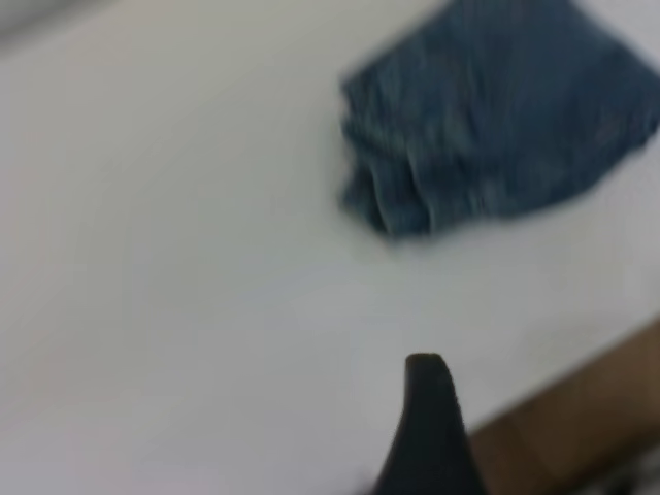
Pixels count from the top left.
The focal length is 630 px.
<question>Give me the depth of pixel (x=574, y=290). Use cm. Roughly is fine. Answer in a sentence.</question>
<answer>Pixel (x=574, y=290) appears at a camera distance of 53 centimeters.</answer>
<question>Give me the depth of pixel (x=301, y=463). Use cm. Roughly is fine. Answer in a sentence.</question>
<answer>Pixel (x=301, y=463) appears at a camera distance of 49 centimeters.</answer>
<question>Give me the depth of pixel (x=263, y=185). Use cm. Roughly is fine. Answer in a sentence.</question>
<answer>Pixel (x=263, y=185) appears at a camera distance of 58 centimeters.</answer>
<question>Give me the depth of pixel (x=87, y=368). Use cm. Roughly is fine. Answer in a sentence.</question>
<answer>Pixel (x=87, y=368) appears at a camera distance of 53 centimeters.</answer>
<question>Give me the depth of pixel (x=291, y=367). Use cm. Roughly is fine. Answer in a sentence.</question>
<answer>Pixel (x=291, y=367) appears at a camera distance of 52 centimeters.</answer>
